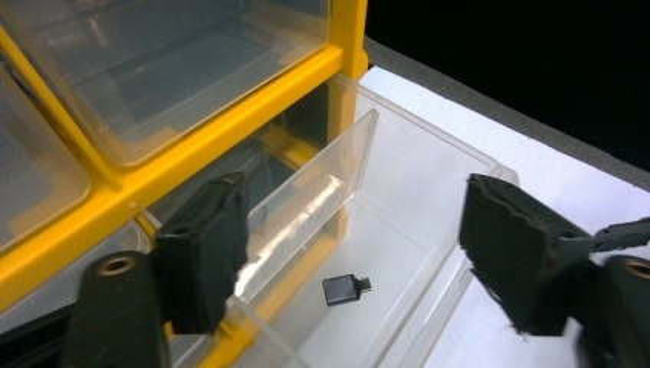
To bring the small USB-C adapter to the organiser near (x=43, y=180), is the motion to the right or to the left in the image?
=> left
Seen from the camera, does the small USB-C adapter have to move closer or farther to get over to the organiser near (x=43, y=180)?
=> closer
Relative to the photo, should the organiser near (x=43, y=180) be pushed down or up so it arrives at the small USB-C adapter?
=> down
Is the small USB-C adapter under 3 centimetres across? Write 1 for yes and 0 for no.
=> 1
